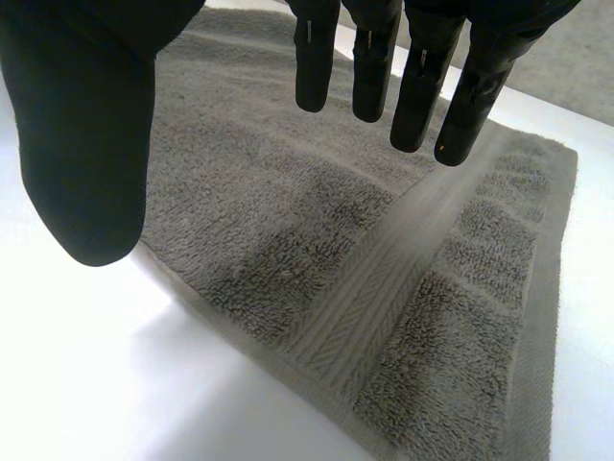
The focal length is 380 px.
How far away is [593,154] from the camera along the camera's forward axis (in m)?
0.48

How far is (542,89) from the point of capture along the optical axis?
59.5cm

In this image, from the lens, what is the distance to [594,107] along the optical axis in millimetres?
569

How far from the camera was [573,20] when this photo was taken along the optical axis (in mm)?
541

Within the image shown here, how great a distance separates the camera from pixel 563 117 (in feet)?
1.85

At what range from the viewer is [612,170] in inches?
17.53

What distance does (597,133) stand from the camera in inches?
21.05

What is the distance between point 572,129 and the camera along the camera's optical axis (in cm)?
53.5

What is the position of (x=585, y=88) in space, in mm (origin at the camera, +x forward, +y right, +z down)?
(566, 427, -209)

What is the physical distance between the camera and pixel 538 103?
0.59m
